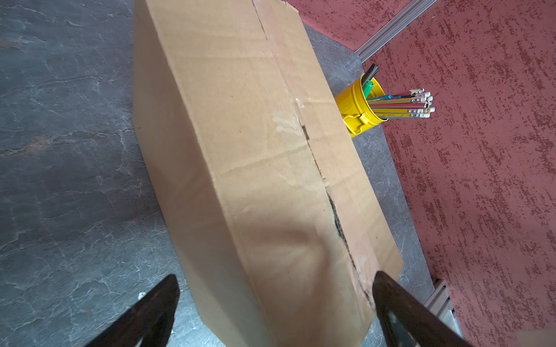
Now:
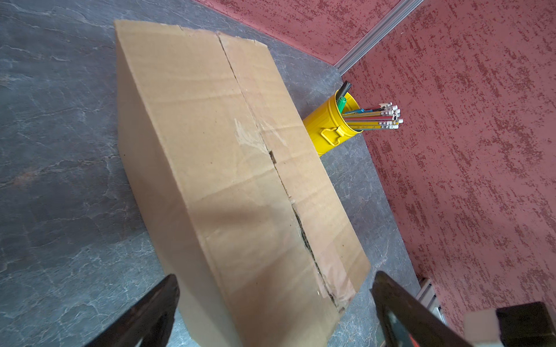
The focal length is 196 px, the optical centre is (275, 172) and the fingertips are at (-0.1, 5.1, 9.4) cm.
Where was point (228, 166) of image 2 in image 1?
[258, 137]
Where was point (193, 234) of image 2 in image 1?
[219, 210]
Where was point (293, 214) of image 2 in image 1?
[327, 198]
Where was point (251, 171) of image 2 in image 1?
[283, 146]
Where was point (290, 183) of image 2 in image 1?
[324, 163]
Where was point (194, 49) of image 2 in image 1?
[222, 2]
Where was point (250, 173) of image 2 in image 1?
[281, 148]
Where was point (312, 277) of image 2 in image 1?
[346, 270]
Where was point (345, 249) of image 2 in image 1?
[379, 243]
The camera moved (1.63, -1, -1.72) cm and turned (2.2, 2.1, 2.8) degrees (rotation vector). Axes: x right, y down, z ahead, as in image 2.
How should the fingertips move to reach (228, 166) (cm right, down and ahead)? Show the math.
Same point in image 1: (258, 137)
Lens distortion: small
Corrected for the turn = (258, 137) rotated by (-2.2, -2.1, -2.8) degrees = (249, 146)
Shift in x = 249 - 228 = 21 px
Pixels from centre = 249 - 275 = -26 px
Depth = (focal length * move right - pixels from centre * move ahead) / shift = (196 * 1.63 - (-26) * (-1.72)) / 21 = (319.48 - 44.72) / 21 = 274.76 / 21 = 13.1 cm
Right of the camera = (x - centre x) * depth / focal length = (228 - 275) * 13.1 / 196 = -3.1 cm
Down from the camera = (y - centre y) * depth / focal length = (166 - 172) * 13.1 / 196 = -0.4 cm
Offset = (right, down, depth) - fingertips = (-3.1, -0.4, 13.1) - (-0.1, 5.1, 9.4) = (-3.0, -5.5, 3.7) cm
Would closing now pinch that exact spot? no
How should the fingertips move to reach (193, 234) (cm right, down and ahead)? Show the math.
Same point in image 1: (219, 210)
Lens distortion: small
Corrected for the turn = (219, 210) rotated by (-2.2, -2.1, -2.8) degrees = (213, 221)
Shift in x = 213 - 193 = 20 px
Pixels from centre = 213 - 275 = -62 px
Depth = (focal length * move right - pixels from centre * move ahead) / shift = (196 * 1.63 - (-62) * (-1.72)) / 20 = (319.48 - 106.64) / 20 = 212.84 / 20 = 10.6 cm
Right of the camera: about -4.5 cm
Down from the camera: about 3.1 cm
Offset = (right, down, depth) - fingertips = (-4.5, 3.1, 10.6) - (-0.1, 5.1, 9.4) = (-4.4, -2.0, 1.2) cm
Would closing now pinch that exact spot? no
